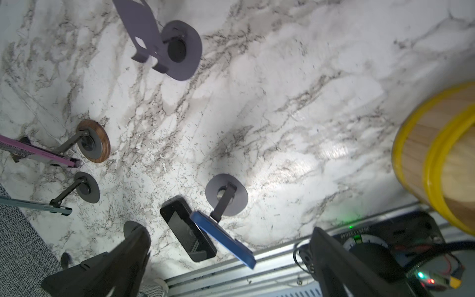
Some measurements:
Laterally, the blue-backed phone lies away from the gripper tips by 0.008m to the left.
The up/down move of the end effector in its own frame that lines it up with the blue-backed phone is 0.038m down.
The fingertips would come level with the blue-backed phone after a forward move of 0.027m.
